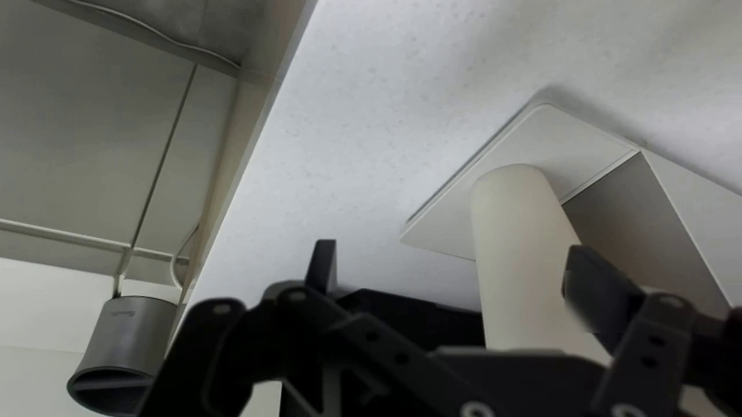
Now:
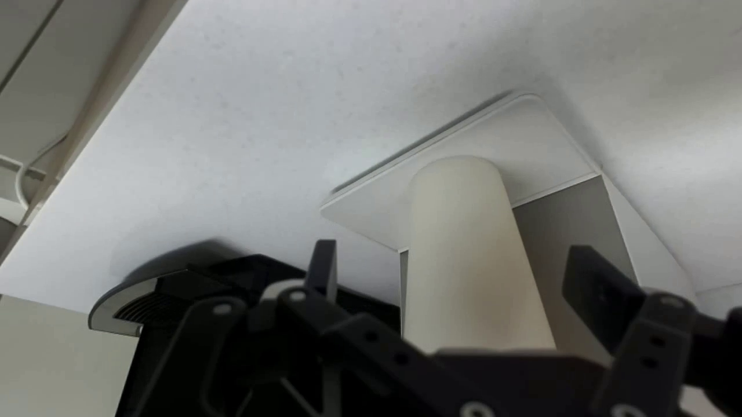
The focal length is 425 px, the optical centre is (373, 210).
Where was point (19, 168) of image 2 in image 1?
[171, 258]
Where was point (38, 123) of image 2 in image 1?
[177, 220]
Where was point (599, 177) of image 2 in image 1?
[639, 154]
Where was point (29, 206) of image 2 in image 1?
[183, 287]
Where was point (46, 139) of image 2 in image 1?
[184, 231]
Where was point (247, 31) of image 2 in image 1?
[311, 120]
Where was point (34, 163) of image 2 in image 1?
[180, 252]
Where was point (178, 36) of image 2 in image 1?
[267, 136]
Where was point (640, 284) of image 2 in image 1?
[696, 242]
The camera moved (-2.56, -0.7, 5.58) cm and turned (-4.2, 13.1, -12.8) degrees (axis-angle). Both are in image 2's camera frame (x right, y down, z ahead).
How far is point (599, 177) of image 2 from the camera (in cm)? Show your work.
In image 1: (639, 154)
Lens distortion: small
With the camera's turn undone = (639, 154) rotated by (4.2, -13.1, 12.8) degrees = (529, 174)
Shift in x = 529 - 599 = -70 px
Pixels from centre = 529 - 373 = 156 px
Depth = (focal length * move right - pixels from centre * move ahead) / shift = (425 * (-2.56) - 156 * 5.58) / (-70) = (-1088 - 870.48) / (-70) = -1958.48 / (-70) = 28.0 cm
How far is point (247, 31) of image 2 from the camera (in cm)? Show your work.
In image 1: (311, 120)
Lens distortion: small
With the camera's turn undone = (311, 120) rotated by (4.2, -13.1, 12.8) degrees = (232, 57)
Shift in y = 57 - 31 = 26 px
Pixels from centre = 57 - 210 = -153 px
Depth = (focal length * move down - pixels from centre * move ahead) / shift = (425 * (-0.7) - (-153) * 5.58) / 26 = (-297.5 - (-853.74)) / 26 = 556.24 / 26 = 21.4 cm
